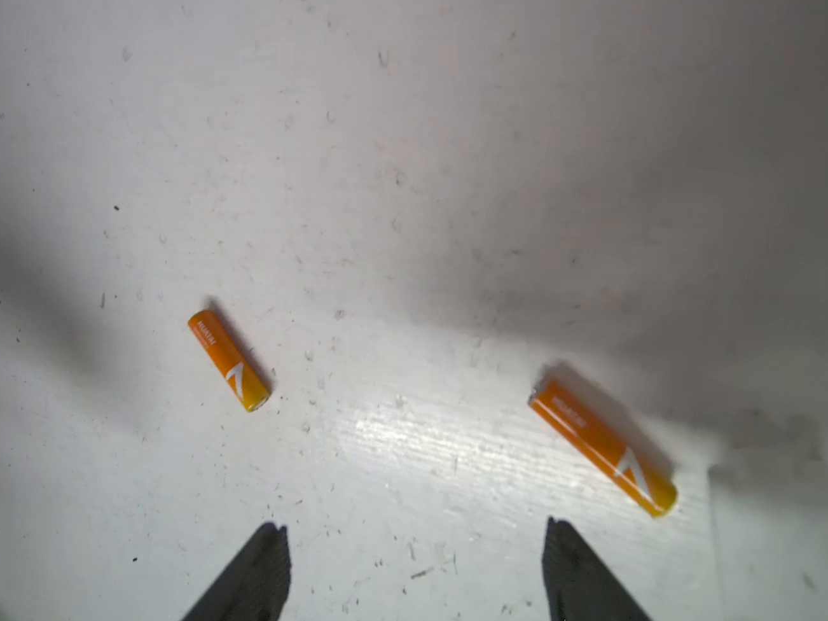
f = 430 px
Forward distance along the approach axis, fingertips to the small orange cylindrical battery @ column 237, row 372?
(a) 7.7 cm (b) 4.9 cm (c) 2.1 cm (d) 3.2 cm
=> a
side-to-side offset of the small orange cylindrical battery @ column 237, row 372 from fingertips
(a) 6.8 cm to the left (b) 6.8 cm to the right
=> a
